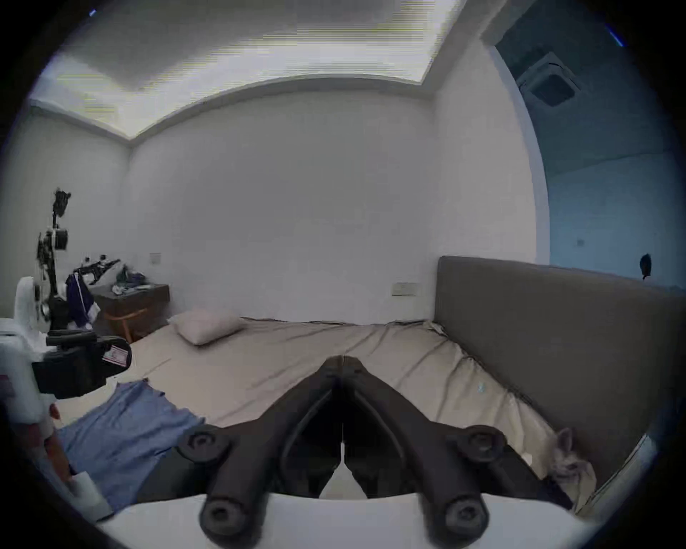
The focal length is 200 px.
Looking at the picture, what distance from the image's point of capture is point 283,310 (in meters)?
1.43

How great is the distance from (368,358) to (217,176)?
1.69 meters

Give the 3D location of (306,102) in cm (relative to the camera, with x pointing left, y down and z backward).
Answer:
(29.2, -139.5, -123.3)

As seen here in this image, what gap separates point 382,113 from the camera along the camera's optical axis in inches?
48.40

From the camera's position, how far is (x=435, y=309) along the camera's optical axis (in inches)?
53.87

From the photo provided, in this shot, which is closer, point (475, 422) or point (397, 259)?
point (475, 422)

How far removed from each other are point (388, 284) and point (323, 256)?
494 mm

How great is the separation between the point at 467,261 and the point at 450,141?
0.87 m

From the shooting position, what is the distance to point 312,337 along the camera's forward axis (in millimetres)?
1173

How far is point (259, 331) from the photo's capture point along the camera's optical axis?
3.977ft

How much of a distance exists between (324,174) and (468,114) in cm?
104.9

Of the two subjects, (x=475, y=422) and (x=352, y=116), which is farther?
(x=352, y=116)

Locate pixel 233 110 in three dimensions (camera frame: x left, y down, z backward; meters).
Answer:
(0.972, -1.455, -1.231)

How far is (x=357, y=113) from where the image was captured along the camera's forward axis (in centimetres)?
123.9

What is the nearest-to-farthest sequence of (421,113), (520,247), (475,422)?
(475,422) < (520,247) < (421,113)

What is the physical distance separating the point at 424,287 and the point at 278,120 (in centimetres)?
171.1

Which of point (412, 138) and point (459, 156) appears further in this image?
point (412, 138)

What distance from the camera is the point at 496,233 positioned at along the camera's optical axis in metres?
0.78

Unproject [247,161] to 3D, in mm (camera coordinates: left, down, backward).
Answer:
(735, -869, -1293)

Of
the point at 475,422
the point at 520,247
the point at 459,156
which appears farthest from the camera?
the point at 459,156

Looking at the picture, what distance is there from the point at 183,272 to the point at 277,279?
90.5 centimetres

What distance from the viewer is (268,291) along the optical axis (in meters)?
1.41

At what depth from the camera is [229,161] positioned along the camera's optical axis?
1290 millimetres
